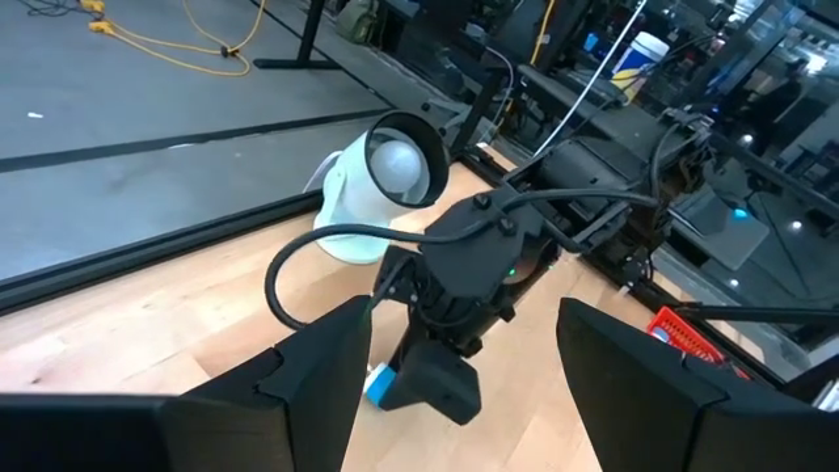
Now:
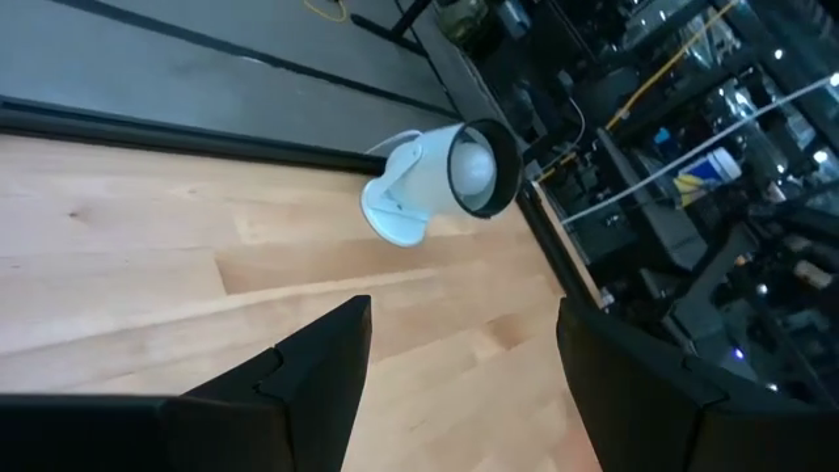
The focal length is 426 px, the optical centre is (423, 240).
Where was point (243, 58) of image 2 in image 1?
[171, 148]
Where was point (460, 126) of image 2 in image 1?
[367, 132]
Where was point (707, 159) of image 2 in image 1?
[632, 48]
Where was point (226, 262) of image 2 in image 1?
[203, 357]
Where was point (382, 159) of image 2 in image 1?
[319, 190]
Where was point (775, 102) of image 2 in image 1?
out of view
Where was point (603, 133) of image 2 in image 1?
[526, 67]
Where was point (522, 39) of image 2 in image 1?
[418, 13]
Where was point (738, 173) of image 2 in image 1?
[666, 48]
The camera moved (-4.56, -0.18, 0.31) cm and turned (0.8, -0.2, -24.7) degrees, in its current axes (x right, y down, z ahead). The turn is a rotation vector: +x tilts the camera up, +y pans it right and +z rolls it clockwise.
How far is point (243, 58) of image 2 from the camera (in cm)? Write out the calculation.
Same point in image 1: (171, 148)
Lens distortion: small
Corrected for the turn = (171, 148) rotated by (-0.8, 0.2, 24.7) degrees = (234, 58)
Parallax in x = 234 - 243 = -9 px, too small to triangulate
Depth: about 187.5 cm
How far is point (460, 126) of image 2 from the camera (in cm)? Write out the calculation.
Same point in image 1: (367, 132)
Lens distortion: small
Corrected for the turn = (367, 132) rotated by (-0.8, 0.2, 24.7) degrees = (417, 125)
Parallax in x = 417 - 460 = -43 px
Pixels from centre = 417 - 423 = -6 px
Depth = (focal length * move right - pixels from centre * move ahead) / parallax = (426 * (-4.56) - (-6) * 0.31) / (-43) = (-1942.56 - (-1.86)) / (-43) = -1940.7 / (-43) = 45.1 cm
